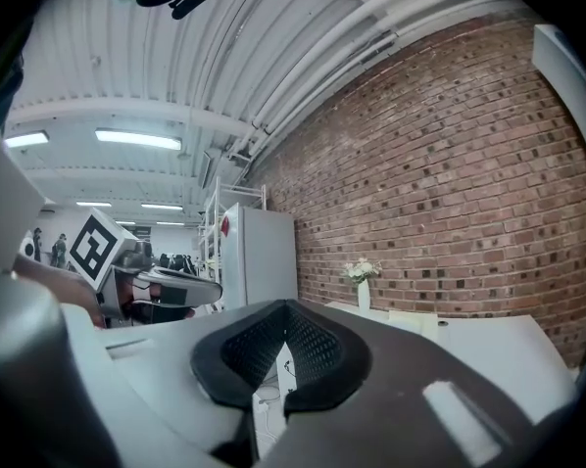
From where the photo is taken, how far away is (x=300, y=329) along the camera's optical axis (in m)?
0.08

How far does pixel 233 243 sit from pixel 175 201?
4403 millimetres

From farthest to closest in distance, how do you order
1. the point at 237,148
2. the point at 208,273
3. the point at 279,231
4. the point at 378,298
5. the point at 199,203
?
the point at 199,203, the point at 208,273, the point at 237,148, the point at 279,231, the point at 378,298

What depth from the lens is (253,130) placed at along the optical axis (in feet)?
4.65

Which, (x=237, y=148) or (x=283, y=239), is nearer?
(x=283, y=239)

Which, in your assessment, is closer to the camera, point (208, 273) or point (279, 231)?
point (279, 231)

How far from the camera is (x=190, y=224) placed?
4497 millimetres

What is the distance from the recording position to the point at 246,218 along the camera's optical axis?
3.468 ft

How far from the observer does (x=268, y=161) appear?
6.436ft

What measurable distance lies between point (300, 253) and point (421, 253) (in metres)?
0.97

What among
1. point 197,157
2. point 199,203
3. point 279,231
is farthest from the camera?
point 199,203

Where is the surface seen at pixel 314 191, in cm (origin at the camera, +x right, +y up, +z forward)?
(18.5, 37.4, 126.1)

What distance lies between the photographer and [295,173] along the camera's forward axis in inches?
57.98

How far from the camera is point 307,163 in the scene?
133.6 cm

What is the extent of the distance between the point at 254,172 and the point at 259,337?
2.56 metres

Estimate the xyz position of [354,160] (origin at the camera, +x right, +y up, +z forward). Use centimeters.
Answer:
(44.0, 52.8, 95.3)

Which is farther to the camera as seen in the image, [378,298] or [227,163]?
[227,163]

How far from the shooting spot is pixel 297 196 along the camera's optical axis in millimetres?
1441

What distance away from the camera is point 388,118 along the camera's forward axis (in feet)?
2.37

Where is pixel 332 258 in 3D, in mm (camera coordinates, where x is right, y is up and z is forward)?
(302, -190, 1099)

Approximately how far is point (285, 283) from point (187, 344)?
123.1 centimetres

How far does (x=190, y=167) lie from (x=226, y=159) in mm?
1207

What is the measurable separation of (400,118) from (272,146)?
1.61 meters
